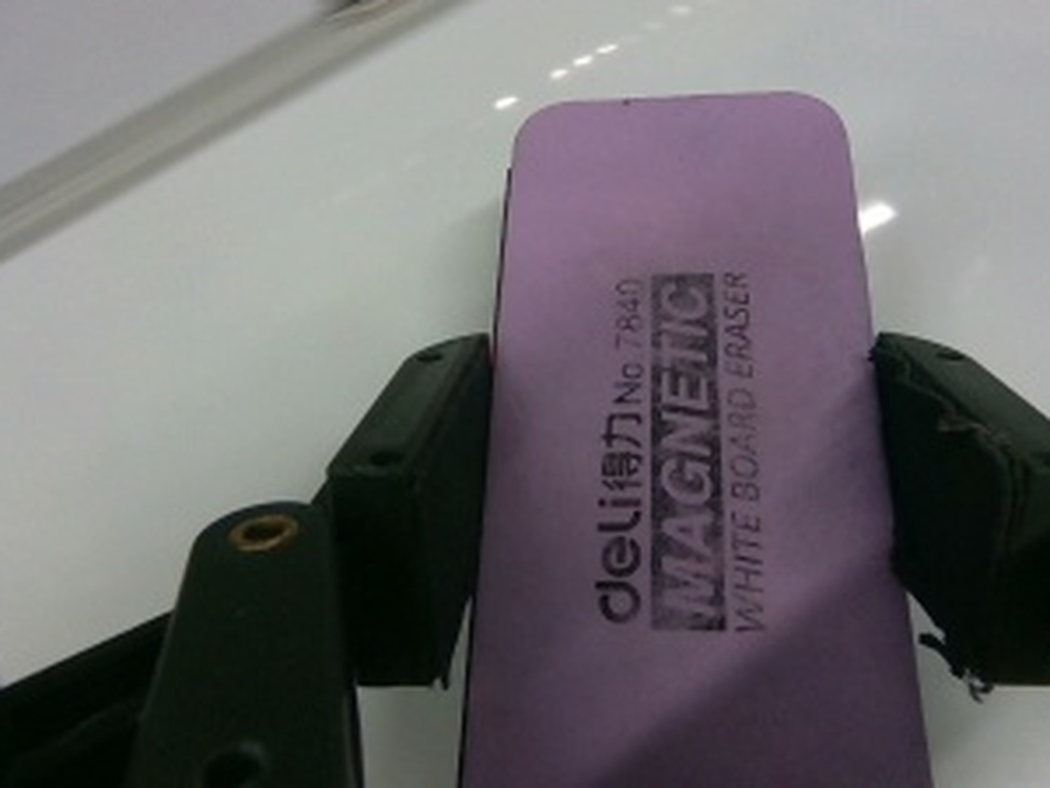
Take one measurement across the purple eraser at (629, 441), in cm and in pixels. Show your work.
Real size ≈ 4.4 cm
Edge pixels: (491, 441), (880, 441)
Size in the image = 880 - 491 = 389 px
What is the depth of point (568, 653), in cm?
7.8
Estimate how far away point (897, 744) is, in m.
0.074
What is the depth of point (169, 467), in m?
0.132
